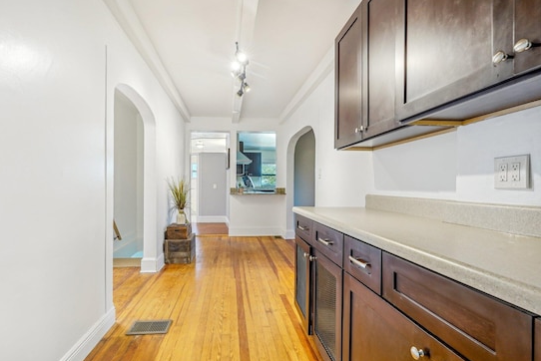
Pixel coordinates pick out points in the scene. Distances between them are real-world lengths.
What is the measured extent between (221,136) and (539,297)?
6820 mm

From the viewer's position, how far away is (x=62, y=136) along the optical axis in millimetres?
1424

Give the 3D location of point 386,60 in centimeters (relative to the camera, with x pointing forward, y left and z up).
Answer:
(149, -62, 64)

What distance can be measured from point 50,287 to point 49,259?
148 mm

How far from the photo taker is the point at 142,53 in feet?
8.69

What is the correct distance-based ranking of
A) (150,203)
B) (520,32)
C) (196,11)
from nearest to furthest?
1. (520,32)
2. (196,11)
3. (150,203)

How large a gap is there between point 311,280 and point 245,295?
3.63 feet

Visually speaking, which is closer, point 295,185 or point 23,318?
point 23,318

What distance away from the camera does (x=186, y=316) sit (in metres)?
2.20

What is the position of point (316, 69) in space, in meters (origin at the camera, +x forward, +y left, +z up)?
(3.27, -0.54, 1.33)

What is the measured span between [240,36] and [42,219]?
6.87ft

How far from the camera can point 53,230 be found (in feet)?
4.42

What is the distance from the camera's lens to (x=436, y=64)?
3.69ft

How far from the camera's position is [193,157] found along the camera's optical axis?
857 centimetres

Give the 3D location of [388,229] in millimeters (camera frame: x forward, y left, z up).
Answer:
(1155, -494, -210)

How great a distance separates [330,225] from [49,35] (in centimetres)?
179

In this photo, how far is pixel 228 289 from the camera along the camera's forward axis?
2794 mm

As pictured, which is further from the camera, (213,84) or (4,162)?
(213,84)

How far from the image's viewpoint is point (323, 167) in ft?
11.3

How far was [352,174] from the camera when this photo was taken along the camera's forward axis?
2623 mm

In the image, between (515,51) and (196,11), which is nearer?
(515,51)

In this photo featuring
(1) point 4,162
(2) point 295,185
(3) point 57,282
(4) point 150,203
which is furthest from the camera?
(2) point 295,185

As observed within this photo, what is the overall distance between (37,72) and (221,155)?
22.6 feet
